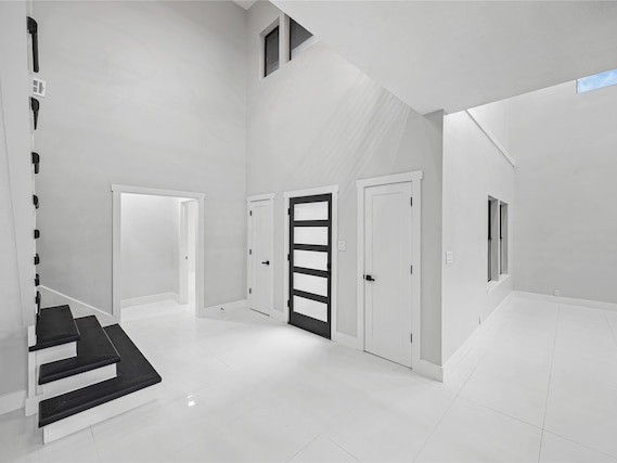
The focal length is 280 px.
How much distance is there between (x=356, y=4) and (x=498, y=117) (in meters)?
5.01

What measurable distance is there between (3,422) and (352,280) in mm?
3428

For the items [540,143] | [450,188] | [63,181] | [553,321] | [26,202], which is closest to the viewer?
[26,202]

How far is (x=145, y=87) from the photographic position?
429 centimetres

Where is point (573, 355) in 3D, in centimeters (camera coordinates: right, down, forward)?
(319, 149, 332)

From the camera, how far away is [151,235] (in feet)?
18.9

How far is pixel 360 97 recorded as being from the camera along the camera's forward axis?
3548mm

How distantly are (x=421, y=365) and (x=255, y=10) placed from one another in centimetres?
652

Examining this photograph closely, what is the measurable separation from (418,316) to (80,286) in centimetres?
427

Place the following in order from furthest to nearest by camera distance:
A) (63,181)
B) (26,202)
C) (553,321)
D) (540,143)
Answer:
(540,143) > (553,321) > (63,181) > (26,202)

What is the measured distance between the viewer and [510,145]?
245 inches

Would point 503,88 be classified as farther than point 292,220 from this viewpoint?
No

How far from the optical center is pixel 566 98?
548 cm

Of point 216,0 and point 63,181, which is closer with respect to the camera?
point 63,181

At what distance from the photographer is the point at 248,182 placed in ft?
17.6

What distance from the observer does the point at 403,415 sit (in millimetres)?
2268

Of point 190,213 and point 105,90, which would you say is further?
point 190,213

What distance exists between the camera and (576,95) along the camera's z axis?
536 cm

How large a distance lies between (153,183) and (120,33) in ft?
7.10

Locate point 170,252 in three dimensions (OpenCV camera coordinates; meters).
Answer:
(-2.96, 0.45, 6.04)

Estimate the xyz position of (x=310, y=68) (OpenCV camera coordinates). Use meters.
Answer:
(0.03, -2.46, 4.22)

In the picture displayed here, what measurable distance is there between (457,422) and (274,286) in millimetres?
3183

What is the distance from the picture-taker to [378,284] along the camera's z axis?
333 cm
